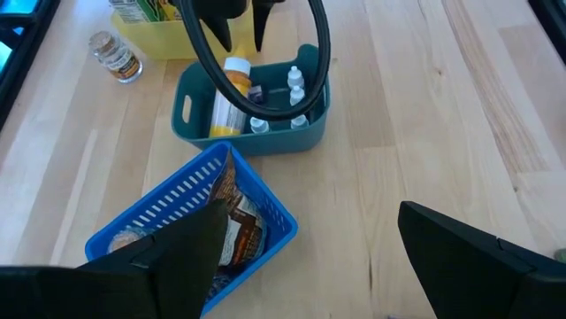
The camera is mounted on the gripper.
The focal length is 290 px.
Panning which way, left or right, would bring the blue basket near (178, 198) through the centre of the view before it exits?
left
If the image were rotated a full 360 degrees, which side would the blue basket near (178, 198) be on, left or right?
left
